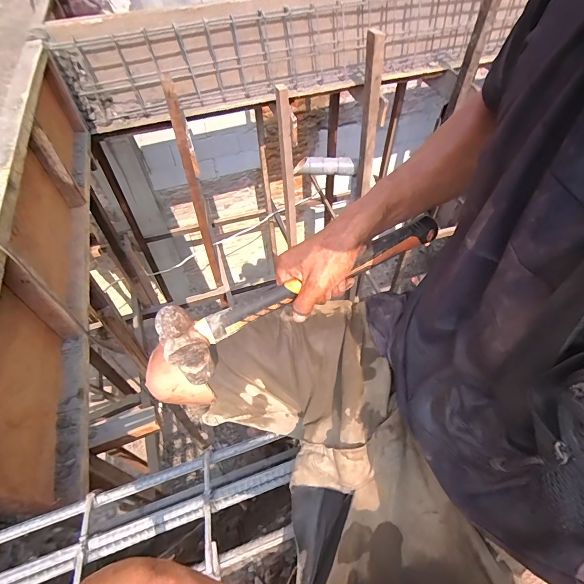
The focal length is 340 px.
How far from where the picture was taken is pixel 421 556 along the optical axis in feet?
0.98

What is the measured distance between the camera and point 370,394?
40.2 cm

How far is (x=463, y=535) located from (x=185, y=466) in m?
0.35

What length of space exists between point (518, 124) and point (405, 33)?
7.180 ft

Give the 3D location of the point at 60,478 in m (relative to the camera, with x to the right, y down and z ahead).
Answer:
(-0.499, 0.402, 0.744)

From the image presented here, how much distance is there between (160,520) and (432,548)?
0.33 meters

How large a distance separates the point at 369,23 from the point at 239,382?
6.936 feet

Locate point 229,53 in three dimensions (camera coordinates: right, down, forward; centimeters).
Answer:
(-31.7, -120.5, 174.4)

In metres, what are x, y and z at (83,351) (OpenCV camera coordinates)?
(-0.568, 0.162, 0.940)

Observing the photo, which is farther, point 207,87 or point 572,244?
point 207,87

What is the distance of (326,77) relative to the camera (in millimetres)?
1897

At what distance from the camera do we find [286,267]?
399 mm

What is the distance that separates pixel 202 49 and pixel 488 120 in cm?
178.2

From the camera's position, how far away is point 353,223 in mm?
373

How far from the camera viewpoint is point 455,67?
2.07 metres

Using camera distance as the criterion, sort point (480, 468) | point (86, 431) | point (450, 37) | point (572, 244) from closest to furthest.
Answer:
point (572, 244), point (480, 468), point (86, 431), point (450, 37)

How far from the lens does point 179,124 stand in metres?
1.58

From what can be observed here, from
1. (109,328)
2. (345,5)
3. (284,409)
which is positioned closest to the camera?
(284,409)

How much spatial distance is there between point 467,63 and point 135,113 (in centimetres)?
173.1

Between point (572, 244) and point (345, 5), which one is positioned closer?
point (572, 244)

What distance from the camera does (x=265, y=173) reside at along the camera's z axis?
8.539 feet

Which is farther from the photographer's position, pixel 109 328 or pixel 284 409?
pixel 109 328

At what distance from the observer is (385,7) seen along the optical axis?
181.2 centimetres
